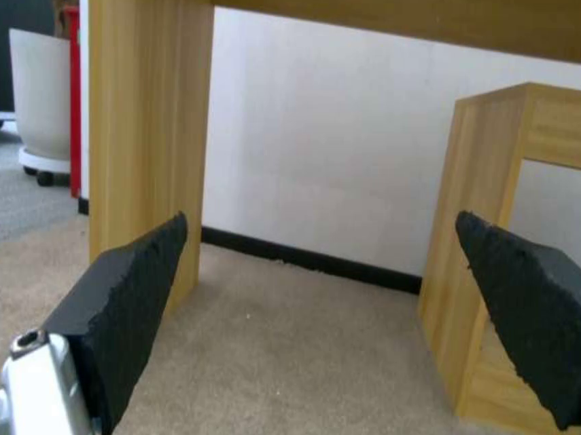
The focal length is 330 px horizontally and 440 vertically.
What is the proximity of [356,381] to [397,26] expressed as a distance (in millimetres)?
586

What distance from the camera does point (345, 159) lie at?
1073mm

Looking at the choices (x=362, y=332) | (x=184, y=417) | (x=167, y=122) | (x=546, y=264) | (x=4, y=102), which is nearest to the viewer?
(x=546, y=264)

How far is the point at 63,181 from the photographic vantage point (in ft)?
5.092

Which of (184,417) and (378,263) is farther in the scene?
(378,263)

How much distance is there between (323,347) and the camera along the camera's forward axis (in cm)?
74.5

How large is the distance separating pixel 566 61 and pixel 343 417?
73.2 cm

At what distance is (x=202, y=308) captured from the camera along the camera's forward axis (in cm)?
81.0

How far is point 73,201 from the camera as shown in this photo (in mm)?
1342

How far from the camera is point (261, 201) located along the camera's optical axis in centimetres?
114.9

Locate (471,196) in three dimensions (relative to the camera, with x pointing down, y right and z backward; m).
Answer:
(-0.033, 0.382, -0.687)

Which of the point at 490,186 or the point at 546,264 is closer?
the point at 546,264

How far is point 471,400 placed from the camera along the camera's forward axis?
59.5cm

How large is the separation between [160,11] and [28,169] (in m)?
1.409

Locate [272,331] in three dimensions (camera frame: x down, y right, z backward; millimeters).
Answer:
(201, -41, -768)

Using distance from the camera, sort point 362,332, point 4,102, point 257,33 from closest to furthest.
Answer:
point 362,332, point 257,33, point 4,102

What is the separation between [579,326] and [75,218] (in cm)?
139.0

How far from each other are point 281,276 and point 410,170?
479mm

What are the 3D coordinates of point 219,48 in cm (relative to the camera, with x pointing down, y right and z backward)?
(-41.5, -23.1, -109.0)

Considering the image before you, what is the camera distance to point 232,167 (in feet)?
3.778

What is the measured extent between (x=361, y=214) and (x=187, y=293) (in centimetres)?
57.5

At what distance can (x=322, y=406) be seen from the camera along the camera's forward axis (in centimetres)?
58.6

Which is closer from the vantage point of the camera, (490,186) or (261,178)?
(490,186)
